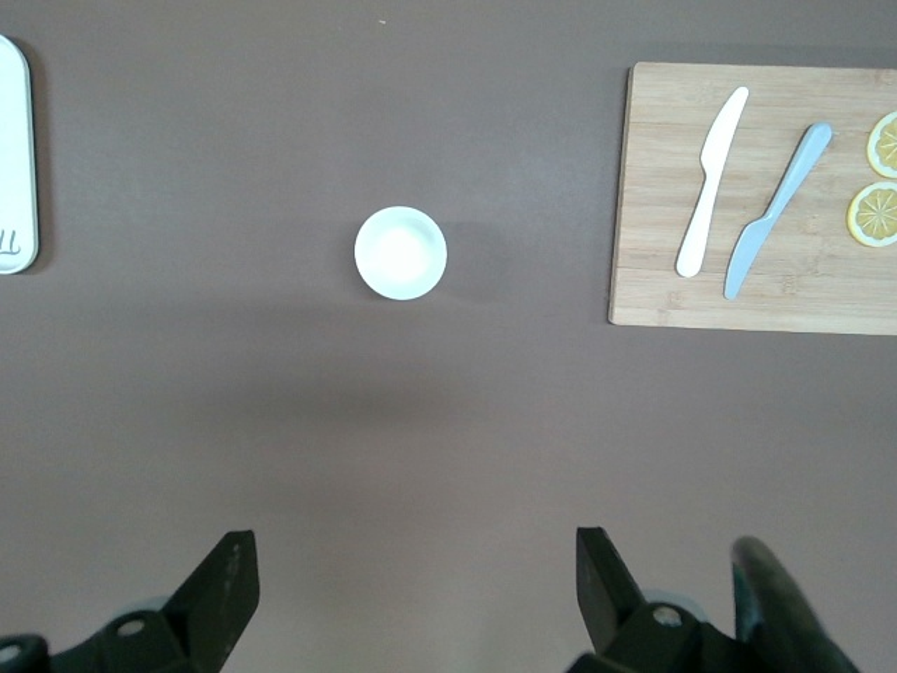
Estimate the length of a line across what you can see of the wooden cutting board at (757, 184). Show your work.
Actual size ≈ 23.6 cm
Edges: (752, 328), (762, 66)
Apparent size = sqrt((762 - 752)^2 + (328 - 66)^2) = 262 px
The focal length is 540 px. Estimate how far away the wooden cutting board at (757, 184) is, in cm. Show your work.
Distance from the camera = focal length * actual size / apparent size = 540 * 23.6 / 262 = 48.6 cm
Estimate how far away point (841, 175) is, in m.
0.491
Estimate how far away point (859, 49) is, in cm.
48.6
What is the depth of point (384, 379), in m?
0.548
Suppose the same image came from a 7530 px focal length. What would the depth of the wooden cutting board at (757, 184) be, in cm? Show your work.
Distance from the camera = focal length * actual size / apparent size = 7530 * 23.6 / 262 = 678.3 cm
